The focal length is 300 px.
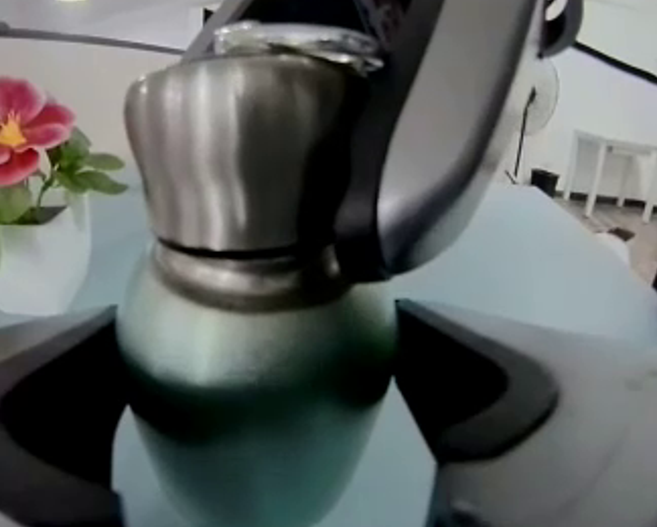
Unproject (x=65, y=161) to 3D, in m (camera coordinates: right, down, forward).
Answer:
(-0.147, -0.049, 0.125)

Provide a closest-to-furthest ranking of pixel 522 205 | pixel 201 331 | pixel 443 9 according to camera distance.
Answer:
pixel 443 9 < pixel 201 331 < pixel 522 205

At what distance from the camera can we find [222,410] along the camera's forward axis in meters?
0.087

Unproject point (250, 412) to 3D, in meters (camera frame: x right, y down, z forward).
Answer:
(-0.021, 0.044, 0.088)

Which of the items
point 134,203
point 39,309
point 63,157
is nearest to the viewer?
point 63,157

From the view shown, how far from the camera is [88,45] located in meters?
0.352

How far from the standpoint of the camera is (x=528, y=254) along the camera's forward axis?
0.997 ft

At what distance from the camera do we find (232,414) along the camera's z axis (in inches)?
3.46

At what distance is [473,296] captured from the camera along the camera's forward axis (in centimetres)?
23.8

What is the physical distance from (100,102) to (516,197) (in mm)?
799

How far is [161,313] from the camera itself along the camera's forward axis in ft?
0.271

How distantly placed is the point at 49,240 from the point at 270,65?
0.175m

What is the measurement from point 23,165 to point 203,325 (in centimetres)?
11.5

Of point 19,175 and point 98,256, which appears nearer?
point 19,175

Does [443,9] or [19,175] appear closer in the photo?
[443,9]

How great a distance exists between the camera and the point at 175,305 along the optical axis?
8.1 cm

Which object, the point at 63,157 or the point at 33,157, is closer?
the point at 33,157

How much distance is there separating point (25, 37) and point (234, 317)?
1.950ft

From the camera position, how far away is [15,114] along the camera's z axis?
8.7 centimetres

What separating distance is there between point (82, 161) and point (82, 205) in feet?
0.134

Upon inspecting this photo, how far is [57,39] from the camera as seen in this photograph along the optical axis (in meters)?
0.294

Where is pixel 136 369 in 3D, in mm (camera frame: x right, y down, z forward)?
(-60, 39, 91)

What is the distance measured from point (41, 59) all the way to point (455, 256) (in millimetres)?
667
